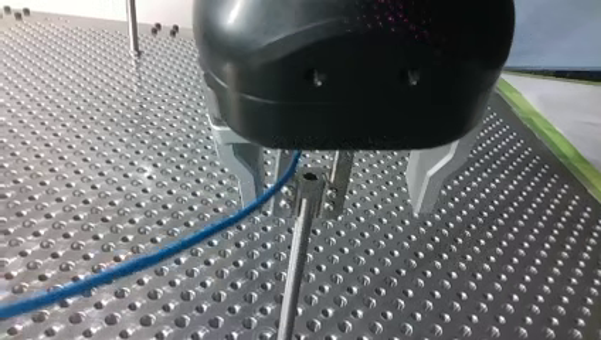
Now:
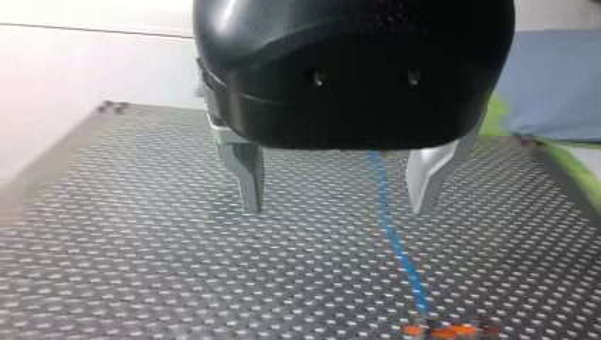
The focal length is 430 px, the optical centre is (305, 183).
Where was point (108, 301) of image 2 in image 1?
out of view
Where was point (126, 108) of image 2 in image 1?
[30, 14]
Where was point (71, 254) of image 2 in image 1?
out of view
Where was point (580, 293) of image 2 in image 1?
[499, 183]
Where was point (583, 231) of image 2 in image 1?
[506, 136]
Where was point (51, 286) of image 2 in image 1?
out of view
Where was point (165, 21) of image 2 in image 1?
out of view
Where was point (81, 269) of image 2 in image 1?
out of view
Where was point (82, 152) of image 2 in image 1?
out of view
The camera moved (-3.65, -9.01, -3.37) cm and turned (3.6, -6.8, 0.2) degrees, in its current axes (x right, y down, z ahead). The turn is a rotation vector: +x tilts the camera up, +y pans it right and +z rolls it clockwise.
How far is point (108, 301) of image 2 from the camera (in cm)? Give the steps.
Match in image 1: out of view, so can't triangulate
Estimated depth ≈ 40.6 cm
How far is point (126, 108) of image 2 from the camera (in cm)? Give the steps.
Match in image 1: (30, 14)
Lens distortion: small
With the camera's turn undone = (30, 14) rotated by (-3.6, 6.8, -0.2) degrees = (101, 55)
Shift in y = 55 - 108 = -53 px
Pixels from centre = 55 - 183 = -128 px
Depth = (focal length × move down - pixels from centre × move ahead) / shift = (430 × (-9.01) - (-128) × (-3.37)) / (-53) = (-3874.3 - 431.36) / (-53) = -4305.66 / (-53) = 81.2 cm
